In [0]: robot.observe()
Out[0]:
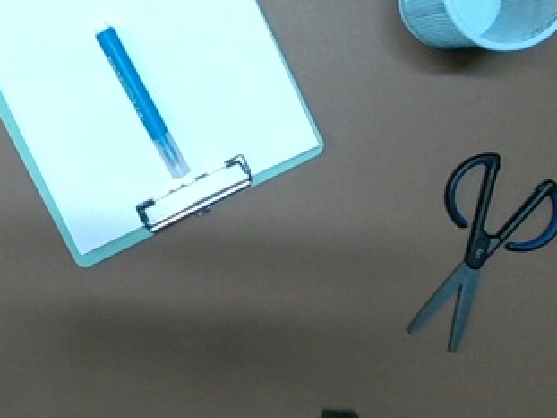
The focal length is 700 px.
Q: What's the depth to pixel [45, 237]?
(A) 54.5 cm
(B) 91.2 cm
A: (A) 54.5 cm
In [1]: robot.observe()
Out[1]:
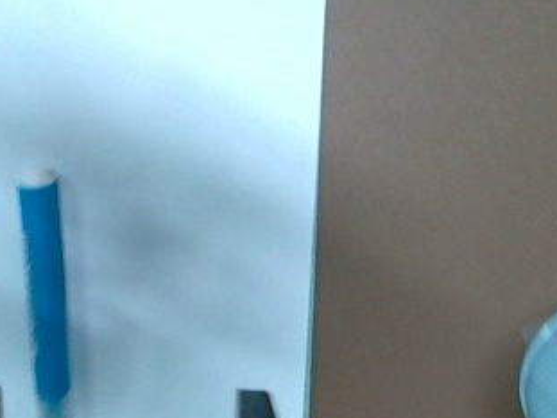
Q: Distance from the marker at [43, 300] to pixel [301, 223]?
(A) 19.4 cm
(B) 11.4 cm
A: (B) 11.4 cm
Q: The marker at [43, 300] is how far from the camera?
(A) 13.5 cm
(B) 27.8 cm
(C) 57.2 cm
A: (B) 27.8 cm
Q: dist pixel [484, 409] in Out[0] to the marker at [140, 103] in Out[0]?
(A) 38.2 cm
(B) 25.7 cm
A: (A) 38.2 cm
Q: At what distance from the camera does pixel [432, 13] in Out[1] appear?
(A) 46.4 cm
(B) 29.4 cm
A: (B) 29.4 cm
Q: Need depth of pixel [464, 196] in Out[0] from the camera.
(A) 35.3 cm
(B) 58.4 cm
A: (B) 58.4 cm
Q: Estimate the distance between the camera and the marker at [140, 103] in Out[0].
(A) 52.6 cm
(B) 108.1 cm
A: (A) 52.6 cm
